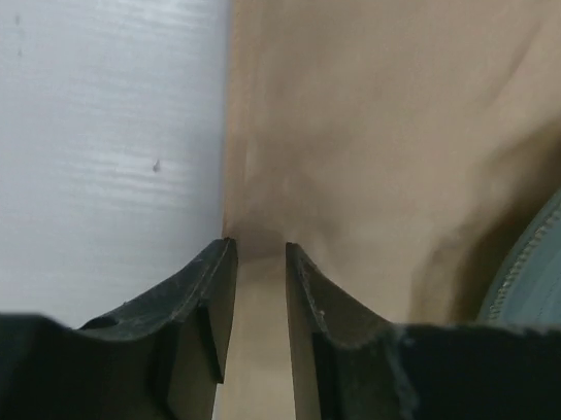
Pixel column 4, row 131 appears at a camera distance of 13 centimeters.
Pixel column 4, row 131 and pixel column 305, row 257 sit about 11 centimeters from each other.
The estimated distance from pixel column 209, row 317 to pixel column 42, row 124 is 9 centimeters.
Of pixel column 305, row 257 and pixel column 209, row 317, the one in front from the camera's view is pixel column 209, row 317.
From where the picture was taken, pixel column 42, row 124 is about 13 centimeters away.
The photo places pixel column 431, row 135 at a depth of 14 centimeters.
